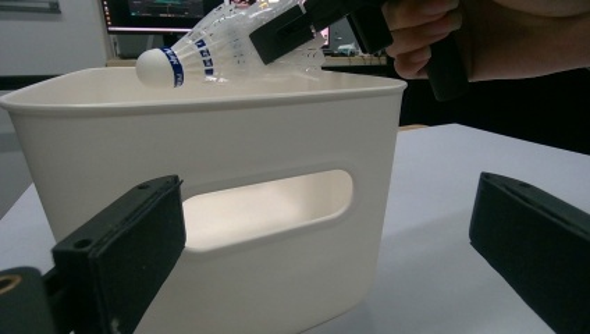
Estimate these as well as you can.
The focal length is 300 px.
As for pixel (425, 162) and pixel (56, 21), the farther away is pixel (56, 21).
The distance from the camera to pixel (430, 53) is 21.0 cm.
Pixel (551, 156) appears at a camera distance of 48.8 cm.
